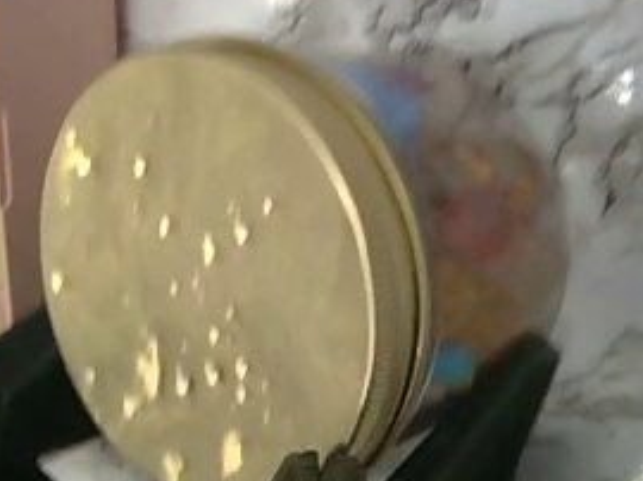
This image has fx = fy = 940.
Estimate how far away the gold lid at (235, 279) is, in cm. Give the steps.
True span ≈ 7.0 cm
Endpoints: (136, 54), (311, 449)
Span in the image = √((311 - 136)² + (449 - 54)²) = 432 px
Distance from the camera = focal length × true span / span in the image = 940 × 7.0 / 432 = 15.2 cm
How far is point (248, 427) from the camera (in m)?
0.156
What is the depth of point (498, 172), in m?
0.174
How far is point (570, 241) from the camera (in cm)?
18.7
